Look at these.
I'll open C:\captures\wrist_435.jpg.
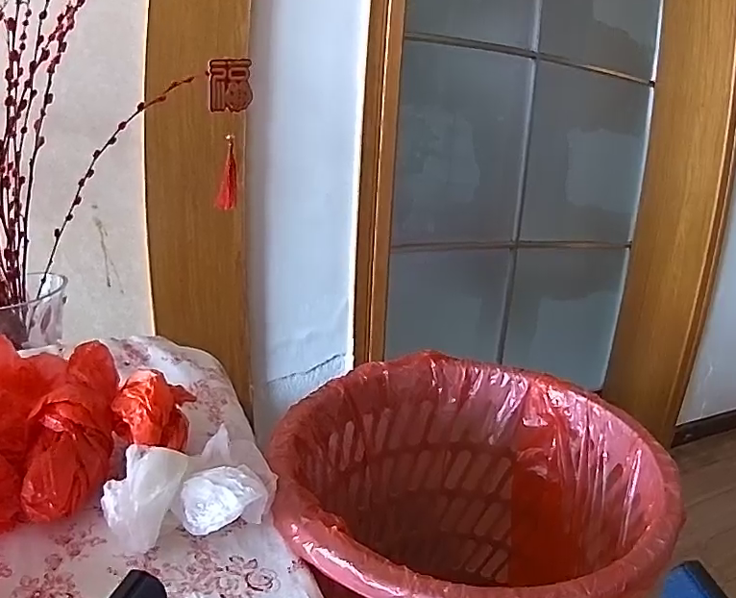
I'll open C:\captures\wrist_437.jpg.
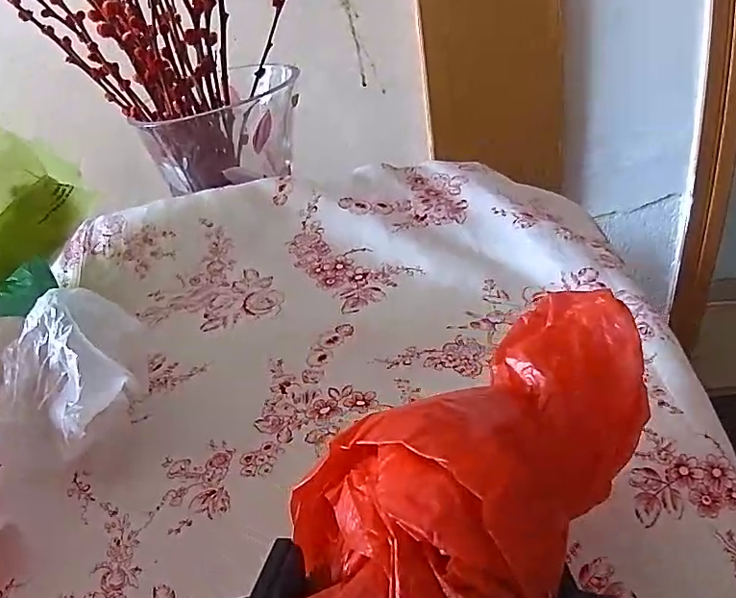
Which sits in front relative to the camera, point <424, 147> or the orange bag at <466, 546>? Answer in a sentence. Checking point <424, 147> against the orange bag at <466, 546>, the one with less depth is the orange bag at <466, 546>.
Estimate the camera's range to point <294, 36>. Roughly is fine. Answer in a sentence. From where the picture was taken, point <294, 36> is about 650 millimetres away.
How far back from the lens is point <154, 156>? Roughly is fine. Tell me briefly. The z-distance from the camera to point <154, 156> is 429 millimetres.
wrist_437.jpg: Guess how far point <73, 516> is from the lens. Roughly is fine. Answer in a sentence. Relative to the camera, point <73, 516> sits at a depth of 170 millimetres.
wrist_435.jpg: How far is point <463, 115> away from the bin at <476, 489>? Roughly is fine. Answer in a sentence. A straight line from point <463, 115> to the bin at <476, 489> would be 1081 millimetres long.
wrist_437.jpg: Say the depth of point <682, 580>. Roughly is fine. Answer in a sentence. Seen from the camera, point <682, 580> lies at a depth of 125 millimetres.
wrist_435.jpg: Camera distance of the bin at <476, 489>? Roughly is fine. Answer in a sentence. The estimated depth of the bin at <476, 489> from the camera is 513 millimetres.
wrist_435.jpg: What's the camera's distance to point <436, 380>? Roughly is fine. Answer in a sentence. The estimated depth of point <436, 380> from the camera is 497 millimetres.
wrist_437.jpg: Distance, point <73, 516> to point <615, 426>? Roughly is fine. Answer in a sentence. The direct distance between point <73, 516> and point <615, 426> works out to 168 millimetres.
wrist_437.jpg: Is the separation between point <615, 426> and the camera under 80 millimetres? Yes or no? no
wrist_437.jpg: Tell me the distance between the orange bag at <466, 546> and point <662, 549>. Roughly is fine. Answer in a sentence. The estimated distance from point <662, 549> to the orange bag at <466, 546> is 80 millimetres.
